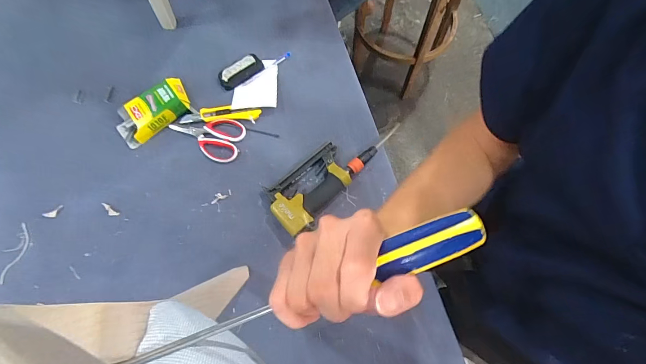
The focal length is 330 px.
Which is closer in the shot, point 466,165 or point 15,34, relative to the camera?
point 466,165

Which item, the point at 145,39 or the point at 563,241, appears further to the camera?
the point at 145,39

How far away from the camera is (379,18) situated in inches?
71.42

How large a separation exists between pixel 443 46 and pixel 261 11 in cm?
90.4

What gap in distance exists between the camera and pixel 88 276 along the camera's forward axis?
2.209 feet

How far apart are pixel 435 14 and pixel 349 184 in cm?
84.9

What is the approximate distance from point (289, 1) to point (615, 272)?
0.927 m

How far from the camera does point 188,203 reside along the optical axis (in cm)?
71.4

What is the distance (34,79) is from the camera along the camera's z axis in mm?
829

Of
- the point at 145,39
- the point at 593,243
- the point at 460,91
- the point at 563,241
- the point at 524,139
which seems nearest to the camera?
the point at 593,243

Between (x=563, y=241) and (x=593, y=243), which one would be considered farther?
(x=563, y=241)

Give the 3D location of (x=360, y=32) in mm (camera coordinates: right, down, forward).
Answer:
(167, -659, 1469)

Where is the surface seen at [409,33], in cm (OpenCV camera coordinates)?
(49.1, -83.6, 188.1)

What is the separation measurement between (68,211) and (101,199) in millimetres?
76

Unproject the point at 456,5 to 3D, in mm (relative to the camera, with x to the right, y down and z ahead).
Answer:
(558, -739, 1395)

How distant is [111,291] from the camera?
656 mm

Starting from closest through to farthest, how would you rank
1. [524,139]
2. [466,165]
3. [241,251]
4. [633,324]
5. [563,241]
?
[633,324], [563,241], [524,139], [466,165], [241,251]

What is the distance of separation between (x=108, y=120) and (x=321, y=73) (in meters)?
0.520

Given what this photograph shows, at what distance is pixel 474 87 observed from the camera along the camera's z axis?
165.4cm

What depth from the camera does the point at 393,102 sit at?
166.2 centimetres

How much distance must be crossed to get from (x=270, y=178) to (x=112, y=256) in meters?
0.359

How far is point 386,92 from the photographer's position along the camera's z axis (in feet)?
5.539

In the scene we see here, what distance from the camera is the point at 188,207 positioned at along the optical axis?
71.2cm
